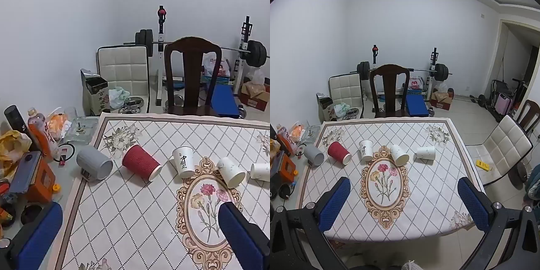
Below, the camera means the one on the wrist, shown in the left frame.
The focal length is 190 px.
the red ribbed paper cup near (139, 166) grip opening ... 7.9 cm.
real length of the red ribbed paper cup near (139, 166) ... 12.7 cm.
less depth (the white speckled cup near (231, 171) vs the dark wooden chair near (191, 77)) ... The white speckled cup.
